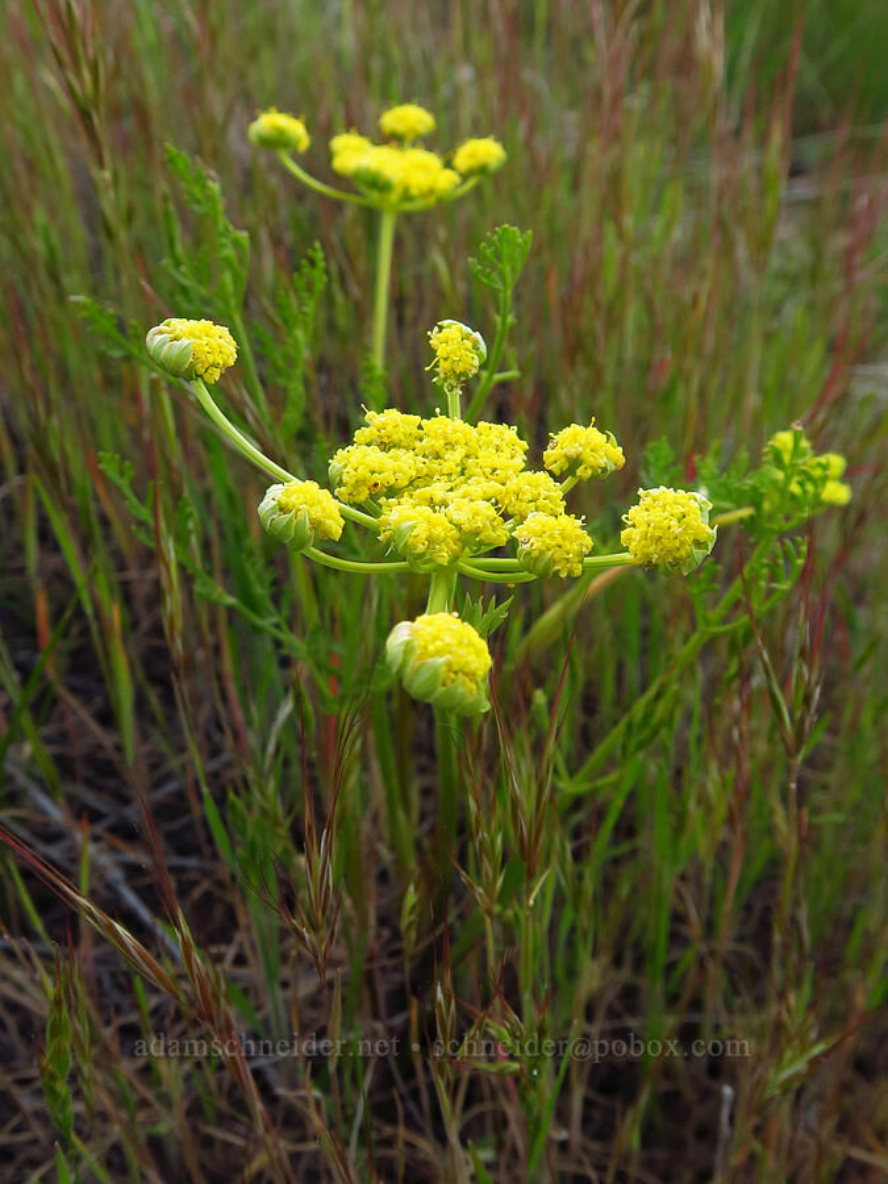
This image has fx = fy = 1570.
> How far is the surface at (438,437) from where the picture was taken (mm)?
Around 207 mm
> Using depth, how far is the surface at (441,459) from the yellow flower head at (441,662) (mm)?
Around 37 mm
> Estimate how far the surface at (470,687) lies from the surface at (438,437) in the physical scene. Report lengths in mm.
Around 41 mm
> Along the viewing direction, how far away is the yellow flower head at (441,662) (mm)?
Around 180 mm
